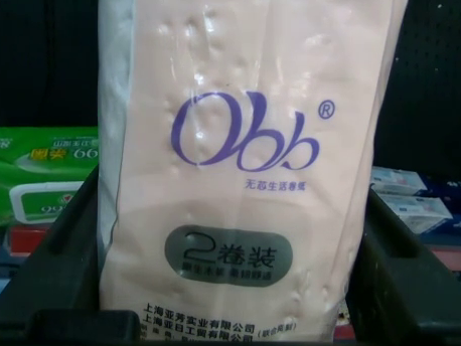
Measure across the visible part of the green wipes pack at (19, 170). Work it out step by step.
Physical size ≈ 9.7 cm
Opposite edges: (19, 127), (20, 221)
Size in the image = √((20 − 19)² + (221 − 127)²) = 94 px
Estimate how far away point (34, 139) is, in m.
0.332
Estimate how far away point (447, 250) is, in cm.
54.8
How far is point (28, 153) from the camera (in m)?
0.317
